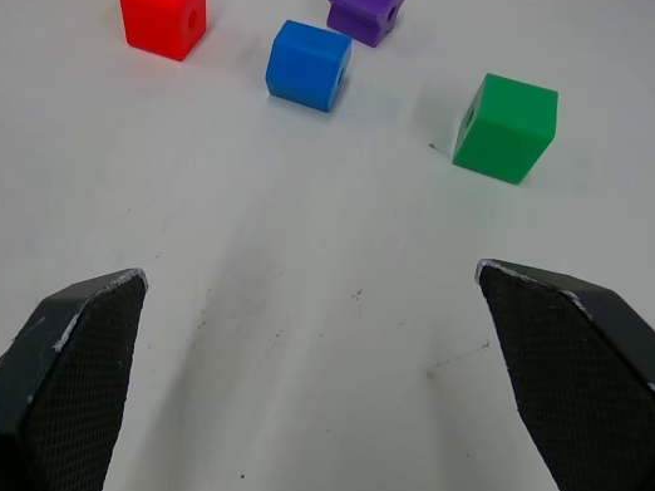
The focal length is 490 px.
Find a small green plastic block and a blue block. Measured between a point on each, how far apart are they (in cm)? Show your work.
Small green plastic block: pixel (507, 129), depth ≈ 18.7 cm
Blue block: pixel (309, 59), depth ≈ 20.1 cm
Offset in the image plane ≈ 8.1 cm
Depth offset = 20.1 - 18.7 = 1.4 cm
Straight-line distance = sqrt(offset in the image plane^2 + depth offset^2) = sqrt(8.1^2 + 1.4^2) = 8.2 cm
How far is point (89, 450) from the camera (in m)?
0.073
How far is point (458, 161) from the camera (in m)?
0.207
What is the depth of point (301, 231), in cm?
18.1
